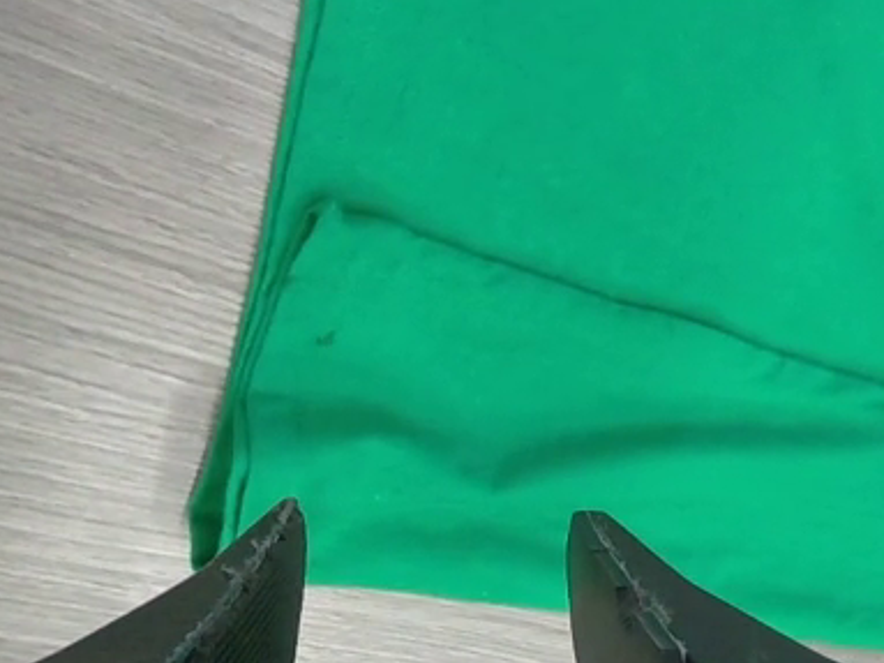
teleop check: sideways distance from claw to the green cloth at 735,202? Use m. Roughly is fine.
Right: 0.10 m

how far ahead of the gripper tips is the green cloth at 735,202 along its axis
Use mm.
172 mm

